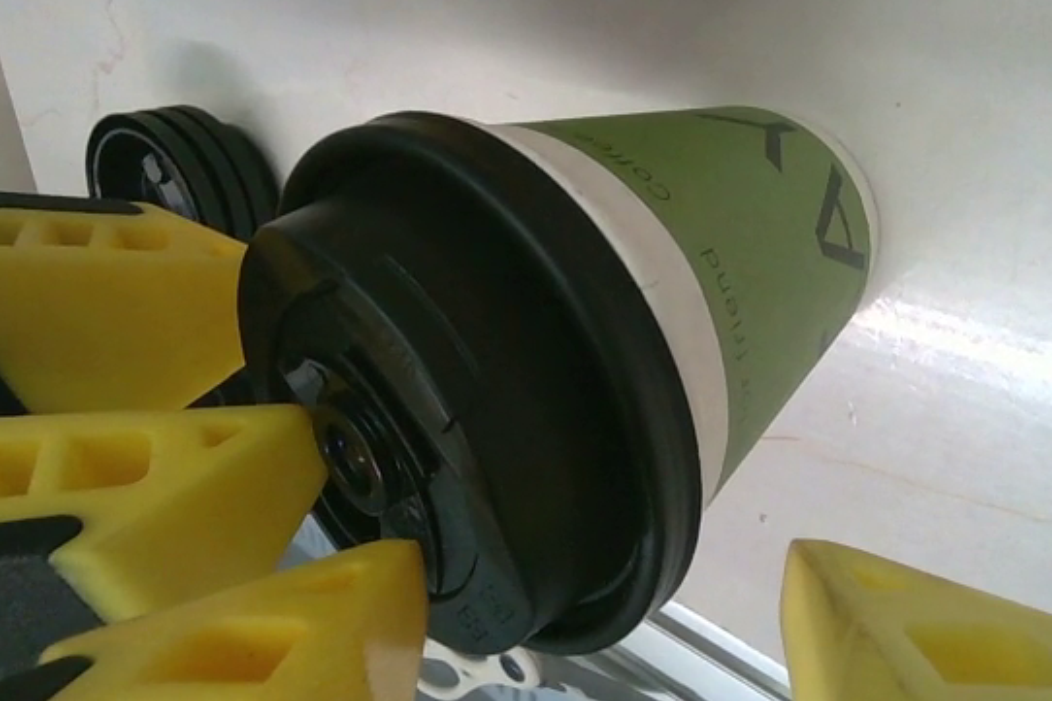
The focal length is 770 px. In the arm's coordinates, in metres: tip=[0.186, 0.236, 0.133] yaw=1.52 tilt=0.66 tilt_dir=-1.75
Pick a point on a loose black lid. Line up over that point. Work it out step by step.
Loose black lid: at (162, 160)
Going straight down, the gripper lands at: (658, 528)
Offset right in the image ~ -0.308 m
Offset up in the image ~ 0.000 m
Image right, in the arm's axes = (cos(yaw), sin(yaw)) = (cos(1.52), sin(1.52)) = (0.051, 0.999)
Image up, in the arm's axes = (-sin(yaw), cos(yaw)) = (-0.999, 0.051)
Move = offset right * image right + offset up * image up = -0.308 * (0.051, 0.999) + 0.000 * (-0.999, 0.051) = (-0.016, -0.308) m
New position = tip + move = (0.186, 0.236) + (-0.016, -0.308) = (0.170, -0.072) m
Length of the move = sqrt((-0.016)**2 + (-0.308)**2) = 0.308 m
Lined up already (within 0.02 m)? 0.308 >= 0.02, so no
